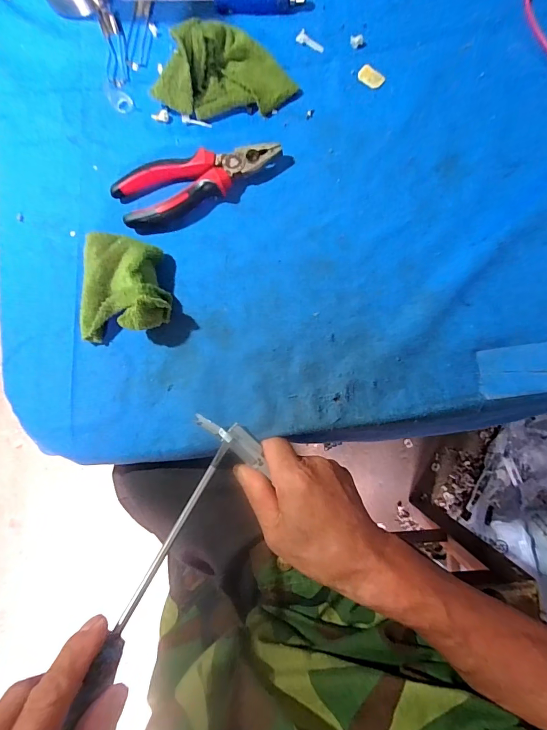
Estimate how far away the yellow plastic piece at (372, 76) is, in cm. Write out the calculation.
Edge pixels: (359, 69), (381, 86)
Actual size across the line of sight: about 2.7 cm
Size in the image = sqrt((381 - 359)^2 + (86 - 69)^2) = 28 px
Focal length: about 380 px
Depth = focal length * actual size / size in the image = 380 * 2.7 / 28 = 36.6 cm
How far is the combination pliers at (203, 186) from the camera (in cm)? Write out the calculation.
Edge pixels: (123, 218), (281, 146)
Actual size across the line of sight: about 16.5 cm
Size in the image = sqrt((281 - 123)^2 + (218 - 146)^2) = 174 px
Depth = focal length * actual size / size in the image = 380 * 16.5 / 174 = 36.0 cm
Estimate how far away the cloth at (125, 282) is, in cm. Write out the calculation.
Edge pixels: (99, 232), (99, 345)
Actual size across the line of sight: about 10.1 cm
Size in the image = 345 - 232 = 113 px
Depth = focal length * actual size / size in the image = 380 * 10.1 / 113 = 34.0 cm
